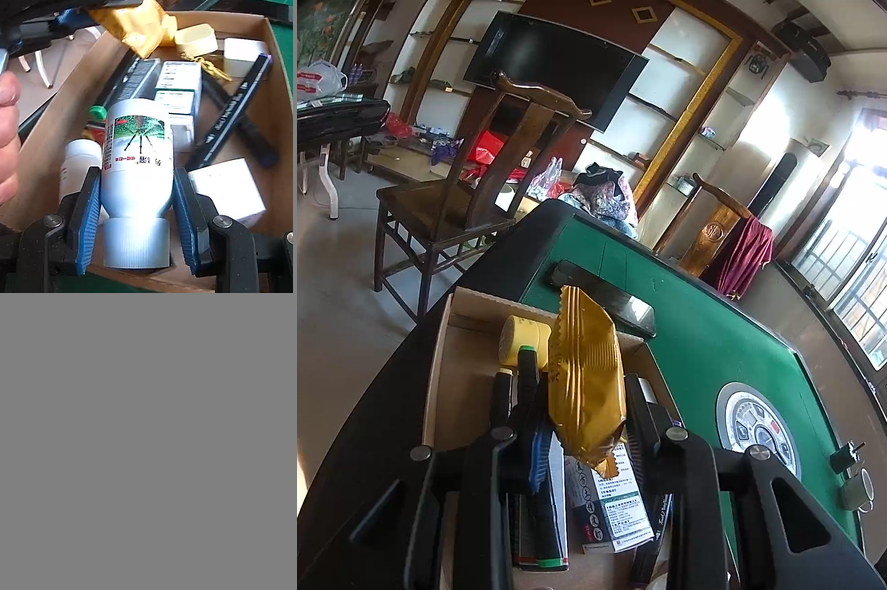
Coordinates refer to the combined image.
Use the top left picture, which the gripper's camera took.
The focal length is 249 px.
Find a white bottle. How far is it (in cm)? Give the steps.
Pixel: (139, 150)
Endpoints: (100, 182), (172, 185)
Size in pixels = √((172 - 100)² + (185 - 182)²) = 72 px
Actual size ≈ 3.2 cm
Depth = focal length · actual size / size in pixels = 249 · 3.2 / 72 = 11.1 cm
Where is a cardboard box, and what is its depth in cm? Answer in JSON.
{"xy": [280, 109], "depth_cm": 18.1}
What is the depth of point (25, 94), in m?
1.888
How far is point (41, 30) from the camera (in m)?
0.181
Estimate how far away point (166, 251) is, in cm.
9.7
